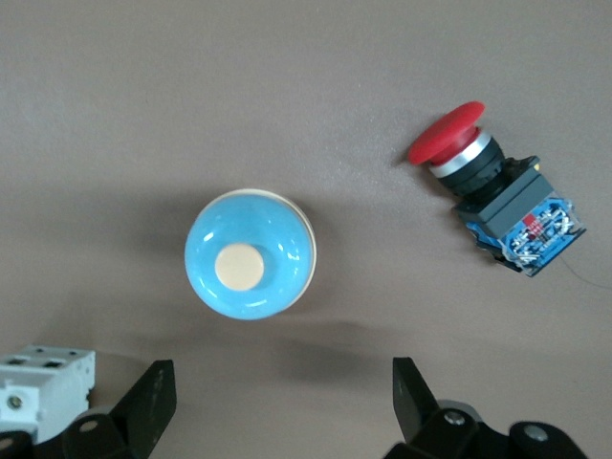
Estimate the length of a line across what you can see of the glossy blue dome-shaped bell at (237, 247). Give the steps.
Real size ≈ 5.7 cm
Edge pixels: (193, 225), (308, 283)
Size in pixels = √((308 − 193)² + (283 − 225)²) = 129 px
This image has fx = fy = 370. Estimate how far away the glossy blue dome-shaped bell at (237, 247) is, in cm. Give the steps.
Distance = focal length × real size ÷ size in pixels = 370 × 5.7 ÷ 129 = 16.3 cm
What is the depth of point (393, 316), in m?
0.193
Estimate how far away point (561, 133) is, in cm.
18.2
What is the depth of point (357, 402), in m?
0.198
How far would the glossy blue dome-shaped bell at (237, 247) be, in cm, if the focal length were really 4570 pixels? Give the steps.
Distance = focal length × real size ÷ size in pixels = 4570 × 5.7 ÷ 129 = 201.9 cm
